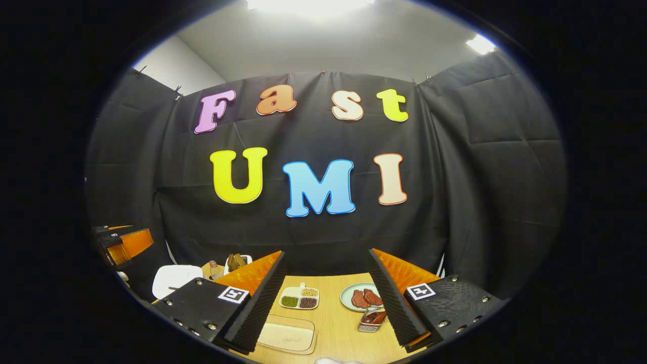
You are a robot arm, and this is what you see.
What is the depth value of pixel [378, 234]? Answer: 31.8 inches
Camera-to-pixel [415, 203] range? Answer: 32.8 inches
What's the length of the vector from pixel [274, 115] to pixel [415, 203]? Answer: 38.5 inches
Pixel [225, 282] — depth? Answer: 2.8 inches
